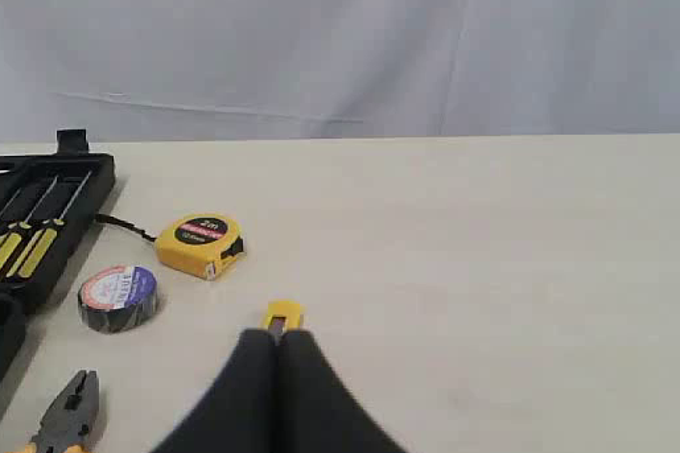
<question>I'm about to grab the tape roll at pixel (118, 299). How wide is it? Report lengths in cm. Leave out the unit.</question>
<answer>5.2</answer>
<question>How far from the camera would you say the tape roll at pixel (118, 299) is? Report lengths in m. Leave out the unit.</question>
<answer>0.432</answer>
